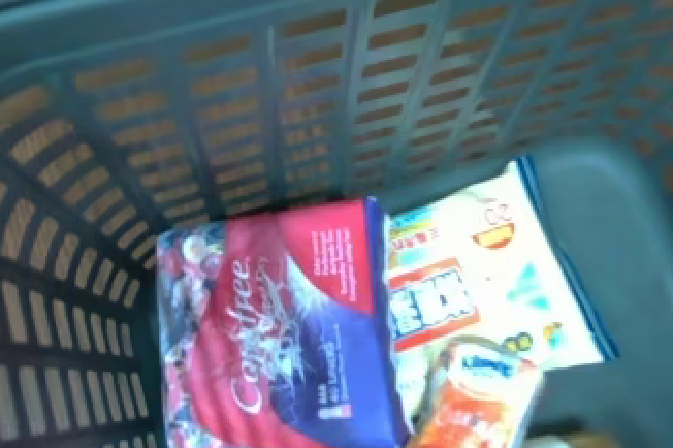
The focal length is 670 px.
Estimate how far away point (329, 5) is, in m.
0.245
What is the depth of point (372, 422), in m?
0.336
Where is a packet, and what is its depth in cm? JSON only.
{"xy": [279, 376], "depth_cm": 34.2}
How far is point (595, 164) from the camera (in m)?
0.463
